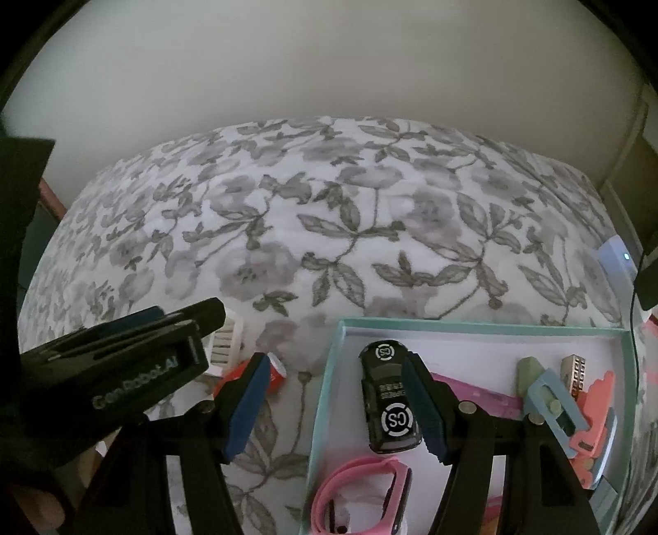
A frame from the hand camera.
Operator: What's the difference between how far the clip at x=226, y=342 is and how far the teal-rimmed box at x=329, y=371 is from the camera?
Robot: about 40 mm
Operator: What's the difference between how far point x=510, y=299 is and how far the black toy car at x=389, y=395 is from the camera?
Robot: about 46 mm
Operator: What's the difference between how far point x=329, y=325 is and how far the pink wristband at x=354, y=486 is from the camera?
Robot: about 67 mm
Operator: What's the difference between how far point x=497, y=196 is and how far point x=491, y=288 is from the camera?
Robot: about 44 mm
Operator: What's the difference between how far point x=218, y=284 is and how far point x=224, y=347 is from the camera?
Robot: about 30 mm
